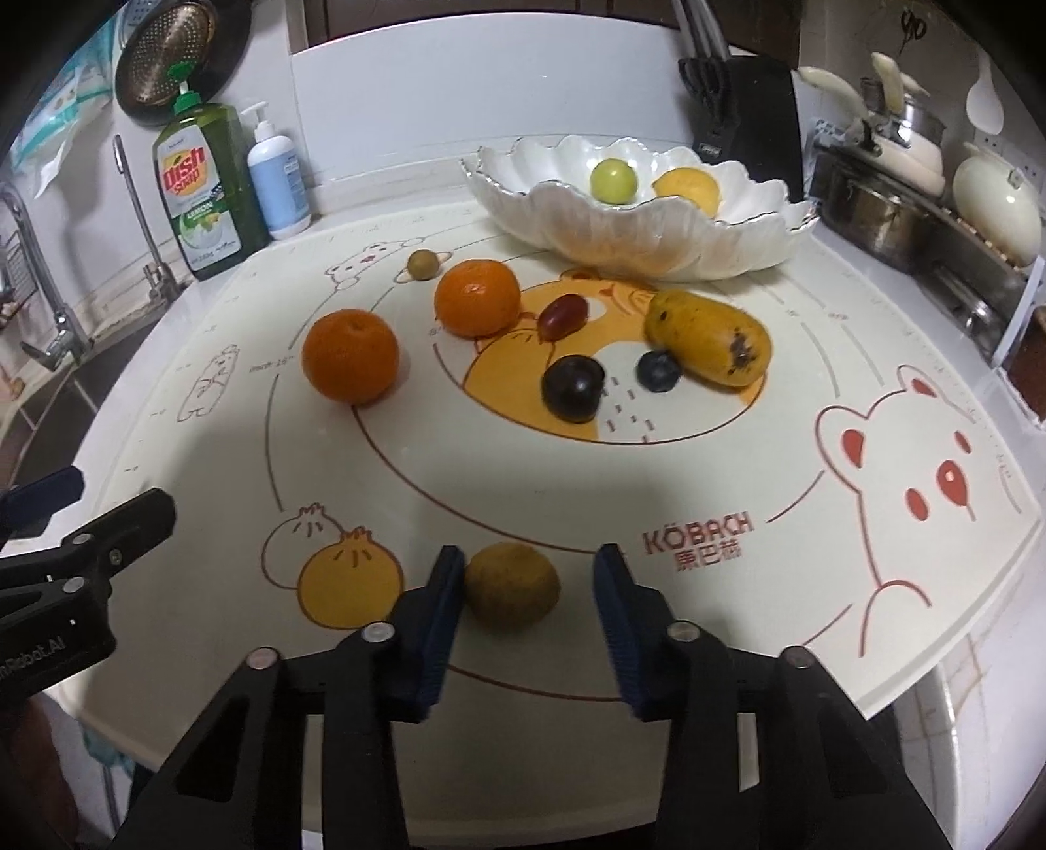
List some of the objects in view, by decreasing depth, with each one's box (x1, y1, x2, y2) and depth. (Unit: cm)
- green round fruit: [590, 158, 638, 205], 31.6 cm
- yellow lemon: [652, 167, 721, 218], 27.8 cm
- brown round fruit: [407, 249, 441, 280], 24.9 cm
- red date: [537, 294, 588, 341], 20.1 cm
- orange fruit: [434, 260, 521, 338], 19.1 cm
- white scalloped bowl: [462, 135, 817, 282], 18.9 cm
- blueberry: [636, 350, 682, 393], 17.6 cm
- blueberry: [541, 355, 605, 424], 16.0 cm
- orange fruit: [301, 309, 399, 405], 15.7 cm
- yellow mango: [644, 290, 773, 388], 15.7 cm
- brown round fruit: [465, 542, 560, 632], 10.6 cm

